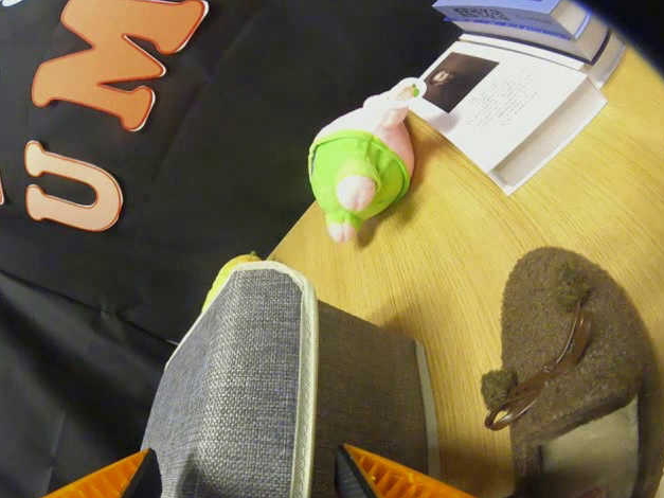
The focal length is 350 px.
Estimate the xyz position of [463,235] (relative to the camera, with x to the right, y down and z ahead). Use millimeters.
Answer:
(122, -18, 307)

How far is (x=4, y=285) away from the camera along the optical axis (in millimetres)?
799

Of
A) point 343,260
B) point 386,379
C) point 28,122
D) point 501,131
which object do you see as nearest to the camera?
point 386,379

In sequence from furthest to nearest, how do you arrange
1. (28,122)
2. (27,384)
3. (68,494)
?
(27,384) > (28,122) > (68,494)

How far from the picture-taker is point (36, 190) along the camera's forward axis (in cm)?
67.1

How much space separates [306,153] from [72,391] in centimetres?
102.3

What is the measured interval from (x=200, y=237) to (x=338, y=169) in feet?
1.933

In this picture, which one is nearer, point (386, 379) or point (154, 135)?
point (386, 379)

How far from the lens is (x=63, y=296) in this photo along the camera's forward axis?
35.88 inches

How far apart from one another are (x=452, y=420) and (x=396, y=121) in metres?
0.308

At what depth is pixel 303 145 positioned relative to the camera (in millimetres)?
661

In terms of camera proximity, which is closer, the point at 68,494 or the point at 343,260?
the point at 68,494

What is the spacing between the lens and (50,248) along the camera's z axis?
0.812 m

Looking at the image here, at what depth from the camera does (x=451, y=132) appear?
1.081 ft

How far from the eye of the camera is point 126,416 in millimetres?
808

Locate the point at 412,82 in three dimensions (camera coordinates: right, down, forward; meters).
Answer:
(0.088, -0.187, 0.296)

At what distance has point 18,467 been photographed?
1.632 feet

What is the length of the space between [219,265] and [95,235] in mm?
371

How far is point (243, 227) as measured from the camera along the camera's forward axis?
31.79 inches

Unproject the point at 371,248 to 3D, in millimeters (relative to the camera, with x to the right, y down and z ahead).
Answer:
(49, -2, 432)

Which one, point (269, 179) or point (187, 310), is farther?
point (187, 310)

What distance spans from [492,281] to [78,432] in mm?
1127

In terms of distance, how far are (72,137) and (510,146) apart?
80.8cm
